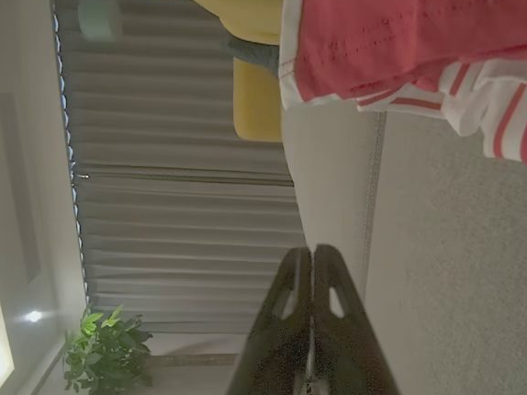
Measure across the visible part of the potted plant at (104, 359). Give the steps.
Real span ≈ 70.9 cm
Endpoints: (66, 387), (143, 331)
Span in pixels = √((143 − 66)² + (387 − 331)²) = 95 px
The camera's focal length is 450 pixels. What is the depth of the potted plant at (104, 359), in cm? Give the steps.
Depth = focal length × real span / span in pixels = 450 × 70.9 / 95 = 335.8 cm
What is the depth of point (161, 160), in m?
3.91
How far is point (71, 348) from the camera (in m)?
3.56
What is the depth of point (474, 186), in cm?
22.7
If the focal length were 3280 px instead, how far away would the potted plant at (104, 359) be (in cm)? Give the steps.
Depth = focal length × real span / span in pixels = 3280 × 70.9 / 95 = 2447.9 cm
